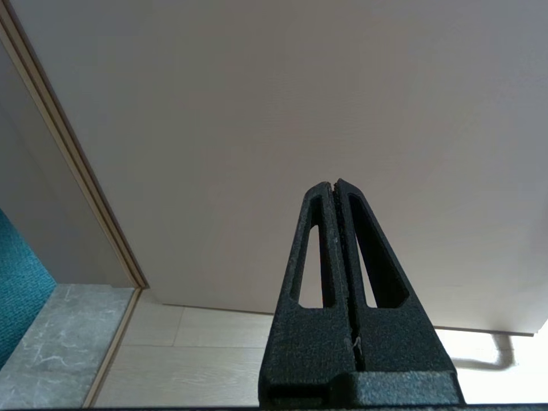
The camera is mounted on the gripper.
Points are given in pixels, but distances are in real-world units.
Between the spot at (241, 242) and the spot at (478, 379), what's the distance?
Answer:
around 0.590 metres
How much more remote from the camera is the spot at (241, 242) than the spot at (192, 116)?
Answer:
around 0.172 metres
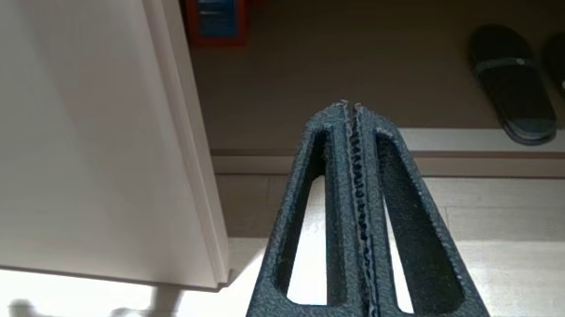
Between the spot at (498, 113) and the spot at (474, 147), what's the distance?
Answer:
around 0.081 metres
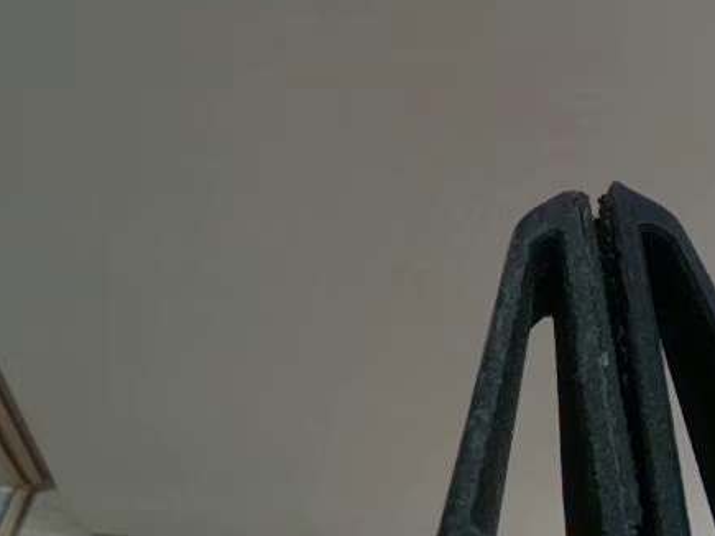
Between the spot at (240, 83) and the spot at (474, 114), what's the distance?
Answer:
around 0.136 metres
